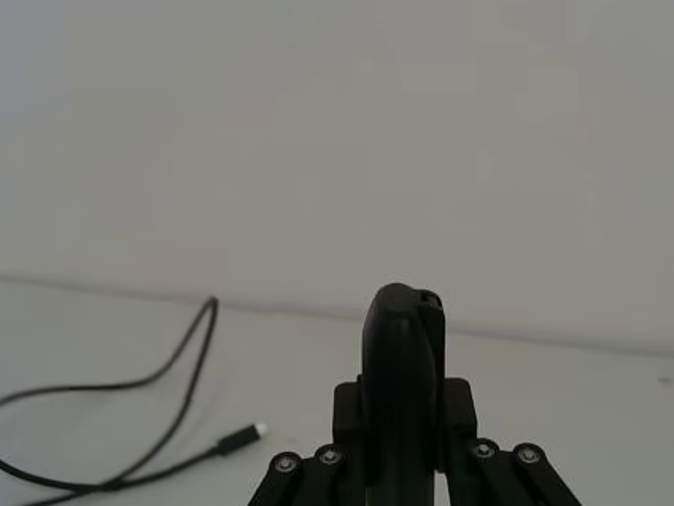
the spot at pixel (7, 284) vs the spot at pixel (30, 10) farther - The spot at pixel (7, 284).
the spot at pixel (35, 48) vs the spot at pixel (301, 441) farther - The spot at pixel (35, 48).
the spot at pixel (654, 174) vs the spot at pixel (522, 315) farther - The spot at pixel (522, 315).
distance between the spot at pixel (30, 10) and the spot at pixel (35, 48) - 3.2 cm.
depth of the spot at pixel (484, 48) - 44.7 cm.
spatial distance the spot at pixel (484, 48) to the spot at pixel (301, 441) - 30.1 cm.
